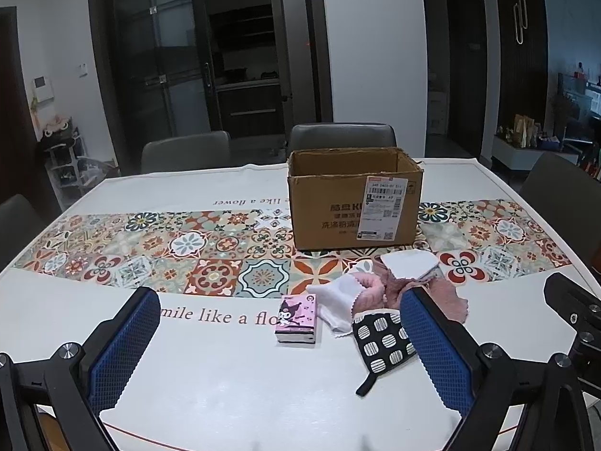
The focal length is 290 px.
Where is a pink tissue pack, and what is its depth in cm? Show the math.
Position in the image: (296, 318)
Edge pixels: (277, 318), (317, 319)
Size in pixels = √((317 − 277)² + (319 − 318)²) = 40 px
True size ≈ 5.4 cm
Depth = focal length × true size / size in pixels = 290 × 5.4 / 40 = 39.1 cm
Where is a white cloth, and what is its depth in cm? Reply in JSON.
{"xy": [338, 302], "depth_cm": 37.9}
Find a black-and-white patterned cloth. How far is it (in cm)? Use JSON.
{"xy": [381, 343], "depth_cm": 32.0}
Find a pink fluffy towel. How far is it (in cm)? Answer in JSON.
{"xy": [450, 294], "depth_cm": 37.0}
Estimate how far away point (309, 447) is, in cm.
23.8
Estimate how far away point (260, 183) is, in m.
0.849
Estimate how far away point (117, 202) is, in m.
0.847
